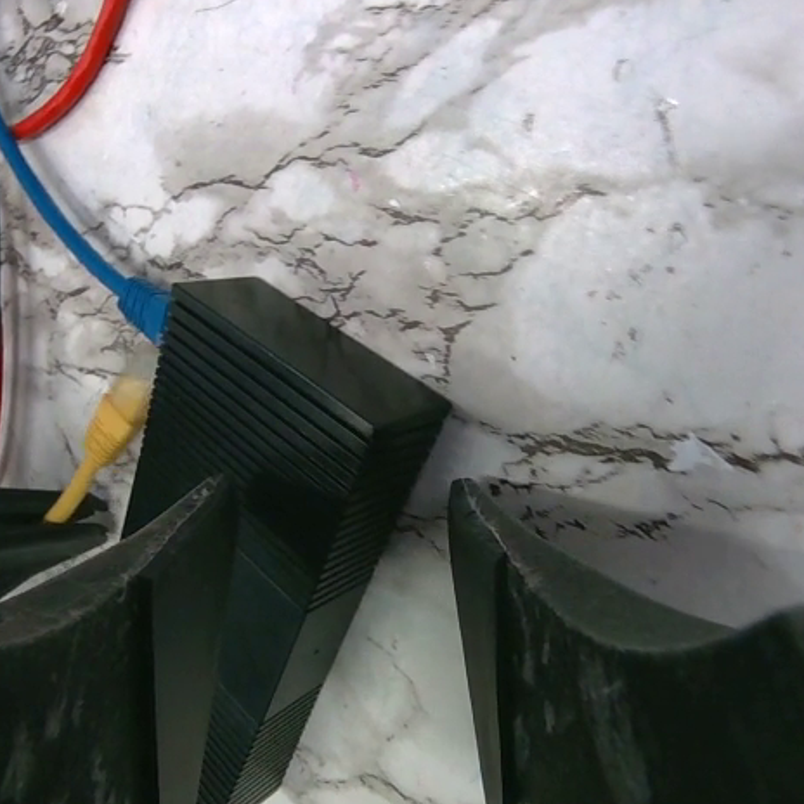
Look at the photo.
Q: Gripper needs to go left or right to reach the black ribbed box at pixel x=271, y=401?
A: left
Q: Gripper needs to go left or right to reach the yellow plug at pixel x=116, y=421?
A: left
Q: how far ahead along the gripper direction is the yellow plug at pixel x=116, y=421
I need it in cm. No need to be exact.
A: around 4 cm
